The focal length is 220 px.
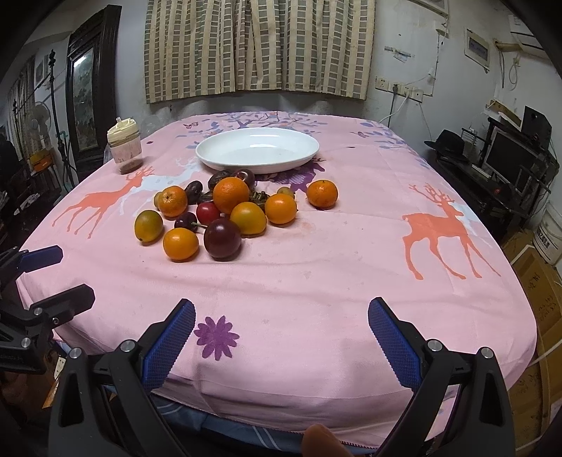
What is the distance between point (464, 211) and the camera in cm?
31.2

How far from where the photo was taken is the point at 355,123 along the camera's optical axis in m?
0.745

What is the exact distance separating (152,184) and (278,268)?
31.7cm

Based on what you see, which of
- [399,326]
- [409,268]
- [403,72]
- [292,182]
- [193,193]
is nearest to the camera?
[399,326]

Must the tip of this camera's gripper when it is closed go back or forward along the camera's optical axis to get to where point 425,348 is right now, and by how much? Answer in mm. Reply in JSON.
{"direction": "back", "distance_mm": 68}

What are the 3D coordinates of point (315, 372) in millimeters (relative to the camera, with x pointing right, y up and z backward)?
(23, -92, -129)

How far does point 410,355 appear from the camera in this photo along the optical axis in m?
0.062

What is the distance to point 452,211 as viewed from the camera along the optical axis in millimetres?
309

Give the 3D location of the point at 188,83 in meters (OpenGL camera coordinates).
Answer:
(-0.614, 1.022, -1.049)

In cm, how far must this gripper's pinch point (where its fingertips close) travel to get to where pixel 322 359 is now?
5.6

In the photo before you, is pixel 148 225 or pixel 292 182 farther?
pixel 292 182

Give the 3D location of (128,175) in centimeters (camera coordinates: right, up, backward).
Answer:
(-35.6, 14.8, -39.2)

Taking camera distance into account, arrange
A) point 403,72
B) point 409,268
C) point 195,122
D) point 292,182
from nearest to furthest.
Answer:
point 409,268 → point 292,182 → point 195,122 → point 403,72

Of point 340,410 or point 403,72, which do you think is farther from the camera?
point 403,72

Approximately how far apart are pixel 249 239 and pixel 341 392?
0.597 ft

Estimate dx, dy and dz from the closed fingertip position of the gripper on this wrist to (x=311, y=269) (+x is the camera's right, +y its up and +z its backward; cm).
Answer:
(2.7, 0.8, -7.9)

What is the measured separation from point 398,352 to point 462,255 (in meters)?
0.260

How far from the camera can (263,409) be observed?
0.124m

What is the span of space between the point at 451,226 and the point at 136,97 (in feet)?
6.305

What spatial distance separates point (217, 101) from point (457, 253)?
57.85 inches

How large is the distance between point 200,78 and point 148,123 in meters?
0.474

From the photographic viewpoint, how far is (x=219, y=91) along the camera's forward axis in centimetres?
102.0

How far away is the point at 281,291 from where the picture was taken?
0.601ft

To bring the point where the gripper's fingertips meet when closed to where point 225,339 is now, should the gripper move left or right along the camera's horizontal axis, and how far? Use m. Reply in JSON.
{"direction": "left", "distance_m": 0.042}

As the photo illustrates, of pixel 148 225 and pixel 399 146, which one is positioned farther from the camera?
pixel 399 146

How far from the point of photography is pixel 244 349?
138 mm

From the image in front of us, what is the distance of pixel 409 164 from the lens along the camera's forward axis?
45.3 centimetres
